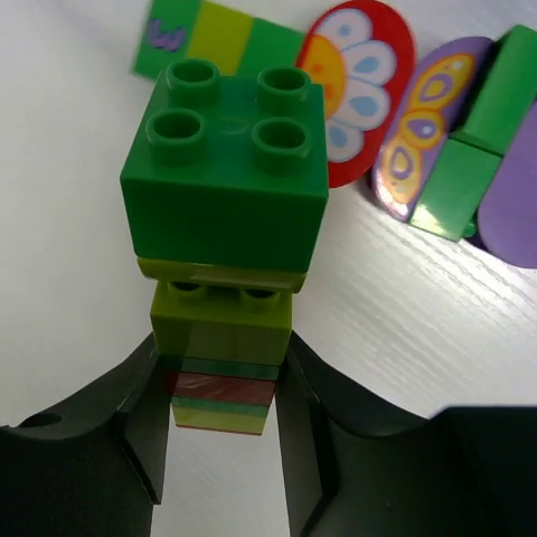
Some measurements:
Input: Is the breadth of the green brick at (226, 187) smaller than 10 mm?
Output: no
